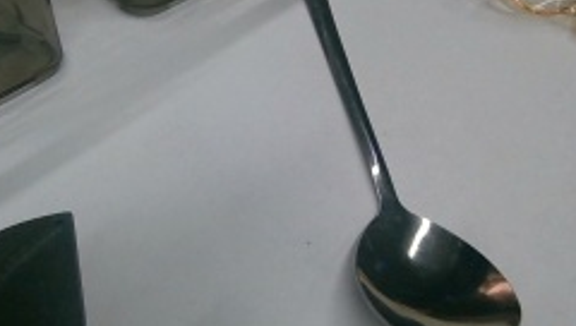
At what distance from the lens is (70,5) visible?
0.634 feet

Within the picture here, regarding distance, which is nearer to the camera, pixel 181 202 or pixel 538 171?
pixel 181 202

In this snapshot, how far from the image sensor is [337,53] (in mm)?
196

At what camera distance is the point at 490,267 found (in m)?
0.132

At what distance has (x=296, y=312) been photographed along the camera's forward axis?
13.1cm

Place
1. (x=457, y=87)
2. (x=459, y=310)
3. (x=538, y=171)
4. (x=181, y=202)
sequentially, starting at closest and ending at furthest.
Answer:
1. (x=459, y=310)
2. (x=181, y=202)
3. (x=538, y=171)
4. (x=457, y=87)

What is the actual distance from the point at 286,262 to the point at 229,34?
0.095m

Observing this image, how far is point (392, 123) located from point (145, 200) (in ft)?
0.282

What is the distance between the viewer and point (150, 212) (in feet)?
0.469

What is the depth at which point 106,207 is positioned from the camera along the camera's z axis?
0.465 feet

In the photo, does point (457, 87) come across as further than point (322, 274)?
Yes

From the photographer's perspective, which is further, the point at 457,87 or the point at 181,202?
the point at 457,87

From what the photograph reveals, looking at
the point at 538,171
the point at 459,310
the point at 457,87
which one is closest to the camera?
the point at 459,310

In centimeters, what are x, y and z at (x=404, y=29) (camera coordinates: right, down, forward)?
(4.7, -5.3, 21.3)

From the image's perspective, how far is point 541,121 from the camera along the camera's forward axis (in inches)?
7.52

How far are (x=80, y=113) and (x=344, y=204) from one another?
86 mm

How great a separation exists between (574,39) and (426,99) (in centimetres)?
8.8

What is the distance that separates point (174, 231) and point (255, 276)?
2.6 cm

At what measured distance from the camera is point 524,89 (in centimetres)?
20.1

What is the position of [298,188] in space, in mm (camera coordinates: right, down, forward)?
(3, 8, 156)

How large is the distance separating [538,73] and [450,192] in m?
0.080

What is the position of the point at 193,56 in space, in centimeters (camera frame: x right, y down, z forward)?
(-3.3, -3.7, 18.5)

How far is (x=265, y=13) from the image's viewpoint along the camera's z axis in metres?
0.206
